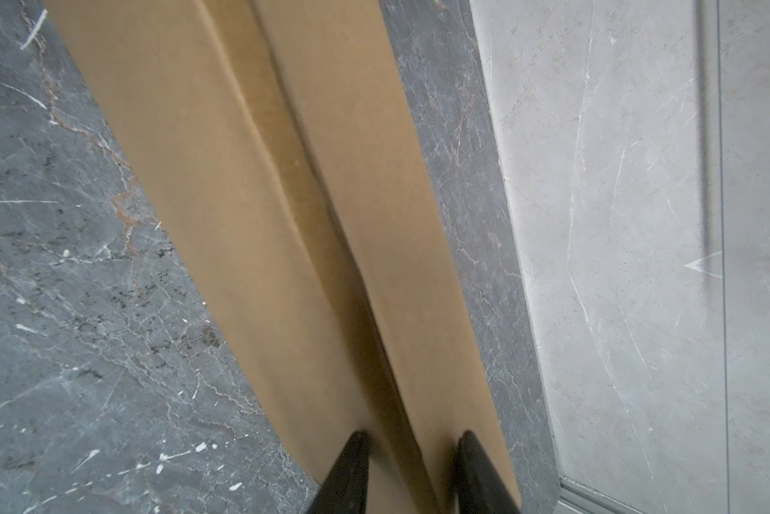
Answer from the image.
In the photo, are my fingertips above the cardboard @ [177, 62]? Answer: No.
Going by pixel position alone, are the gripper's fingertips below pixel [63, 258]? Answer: Yes.
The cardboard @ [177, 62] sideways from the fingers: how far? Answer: Estimate: 59 mm left.
